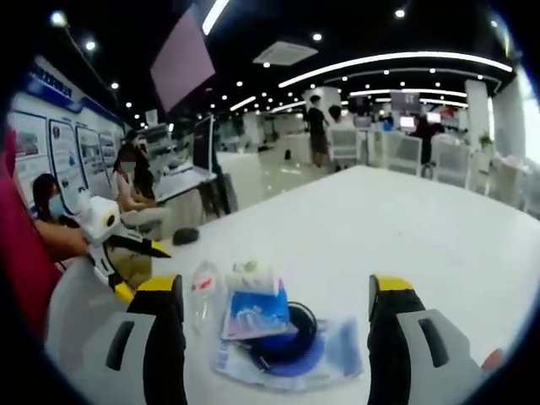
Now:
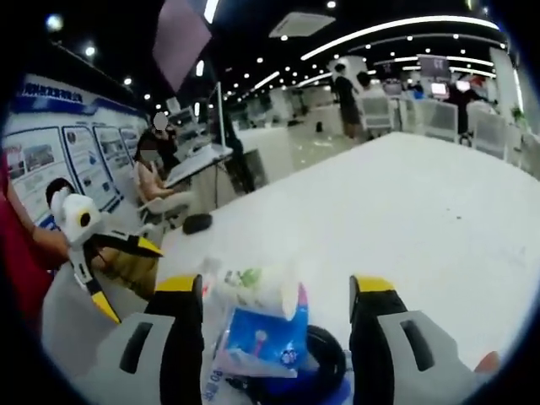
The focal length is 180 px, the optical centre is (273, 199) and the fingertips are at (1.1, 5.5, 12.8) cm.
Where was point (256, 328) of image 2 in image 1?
[253, 304]
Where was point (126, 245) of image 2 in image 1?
[139, 246]
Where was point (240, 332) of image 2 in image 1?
[241, 308]
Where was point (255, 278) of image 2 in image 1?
[254, 266]
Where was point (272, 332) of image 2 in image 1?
[265, 306]
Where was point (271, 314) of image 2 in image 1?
[263, 293]
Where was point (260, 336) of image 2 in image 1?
[257, 309]
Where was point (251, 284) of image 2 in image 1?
[252, 270]
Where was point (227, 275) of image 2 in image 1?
[233, 266]
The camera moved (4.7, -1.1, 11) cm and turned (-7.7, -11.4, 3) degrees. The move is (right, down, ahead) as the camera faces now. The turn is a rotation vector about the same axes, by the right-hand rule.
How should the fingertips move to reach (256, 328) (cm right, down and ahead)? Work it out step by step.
Match in image 1: (253, 304)
Lens distortion: too large to triangulate
Estimated depth ≈ 16.4 cm
Right of the camera ≈ -1.9 cm
Down from the camera ≈ 14.5 cm
From the fingertips = (right, down, depth) - fingertips = (-1.9, 14.5, 16.4) - (1.1, 5.5, 12.8) = (-3.0, 9.0, 3.6) cm
Between the fingers? no
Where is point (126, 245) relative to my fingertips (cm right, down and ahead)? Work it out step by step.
Match in image 1: (139, 246)
Lens distortion: too large to triangulate
Estimated depth ≈ 21.2 cm
Right of the camera ≈ -23.9 cm
Down from the camera ≈ 7.4 cm
From the fingertips = (right, down, depth) - fingertips = (-23.9, 7.4, 21.2) - (1.1, 5.5, 12.8) = (-25.0, 1.9, 8.4) cm
Between the fingers? no
